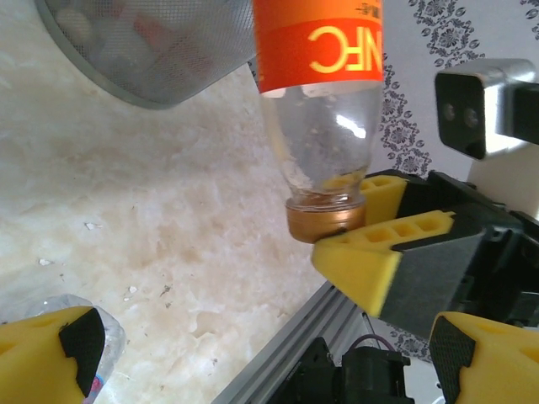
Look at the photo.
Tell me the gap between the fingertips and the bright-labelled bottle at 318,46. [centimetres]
10.4
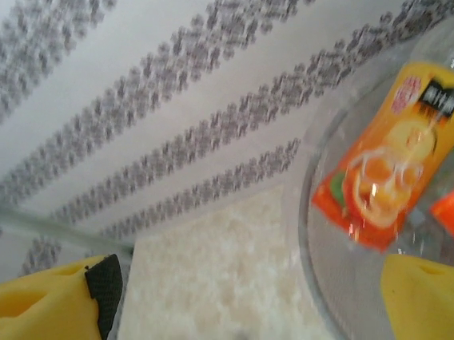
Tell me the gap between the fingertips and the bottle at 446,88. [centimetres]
17.5
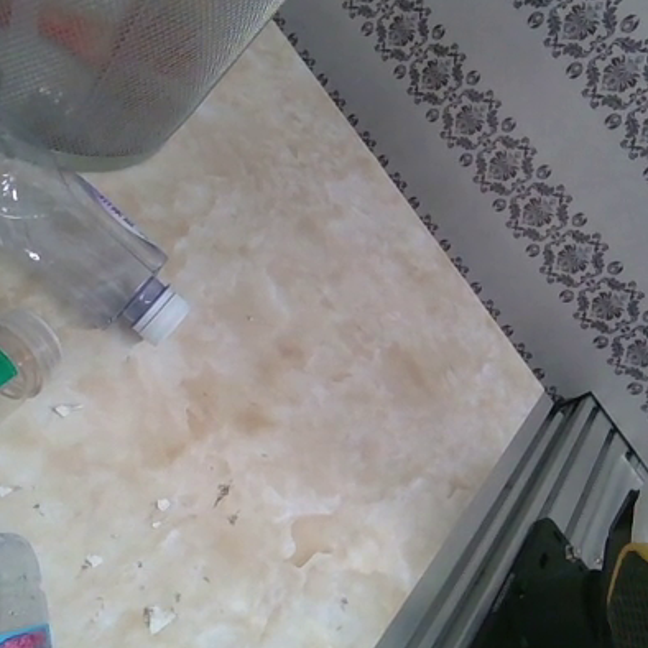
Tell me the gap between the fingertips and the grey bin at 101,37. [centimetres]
31.4
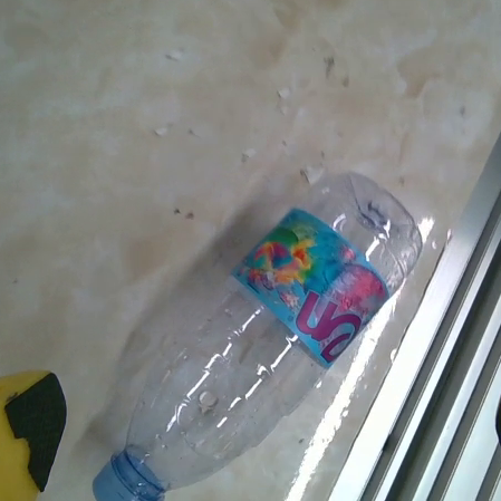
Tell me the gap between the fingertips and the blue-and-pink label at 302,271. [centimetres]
10.6
